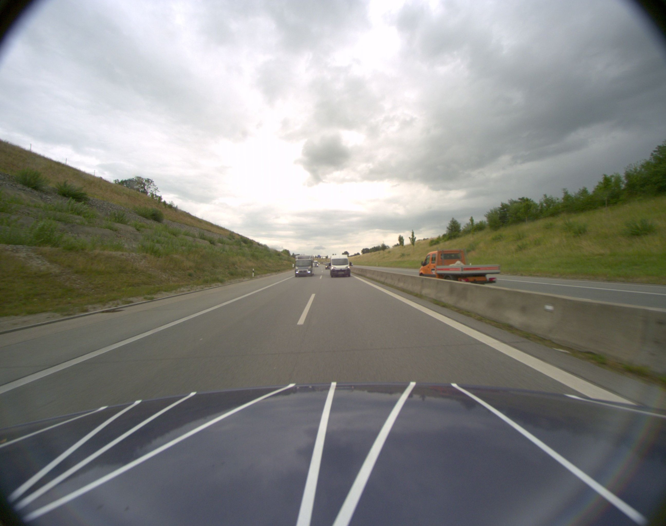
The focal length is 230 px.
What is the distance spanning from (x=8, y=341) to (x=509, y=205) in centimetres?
5984

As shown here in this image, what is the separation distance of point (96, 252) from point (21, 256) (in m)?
3.44

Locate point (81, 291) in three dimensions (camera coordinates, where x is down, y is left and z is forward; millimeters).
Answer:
(1171, 11501, 10649)

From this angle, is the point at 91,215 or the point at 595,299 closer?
the point at 595,299

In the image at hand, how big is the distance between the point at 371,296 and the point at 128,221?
104 ft

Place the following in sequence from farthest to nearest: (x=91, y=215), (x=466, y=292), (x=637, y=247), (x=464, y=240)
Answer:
(x=464, y=240) > (x=91, y=215) > (x=637, y=247) > (x=466, y=292)

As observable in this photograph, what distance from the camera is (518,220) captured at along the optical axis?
41830mm

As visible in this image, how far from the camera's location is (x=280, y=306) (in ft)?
30.9

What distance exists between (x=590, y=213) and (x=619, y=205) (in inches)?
102

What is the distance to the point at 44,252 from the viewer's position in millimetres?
11810

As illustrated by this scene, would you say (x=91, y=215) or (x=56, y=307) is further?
(x=91, y=215)

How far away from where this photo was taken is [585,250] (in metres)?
19.7

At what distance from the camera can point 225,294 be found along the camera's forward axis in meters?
13.8

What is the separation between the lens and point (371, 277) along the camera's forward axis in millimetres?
21779

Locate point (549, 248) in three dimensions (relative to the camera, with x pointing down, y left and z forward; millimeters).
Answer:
(-1808, -23098, 25108)

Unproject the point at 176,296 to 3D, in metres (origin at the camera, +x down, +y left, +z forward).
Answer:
(1.75, 8.84, 13.11)

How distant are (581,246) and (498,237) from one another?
17741 millimetres

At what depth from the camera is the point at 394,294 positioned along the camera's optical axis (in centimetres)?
1126

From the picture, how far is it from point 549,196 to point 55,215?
5834cm

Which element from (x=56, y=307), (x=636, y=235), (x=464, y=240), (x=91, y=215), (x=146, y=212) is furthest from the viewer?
(x=464, y=240)

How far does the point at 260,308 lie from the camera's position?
29.6ft

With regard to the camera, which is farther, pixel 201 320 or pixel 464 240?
pixel 464 240

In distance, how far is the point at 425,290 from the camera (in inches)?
388
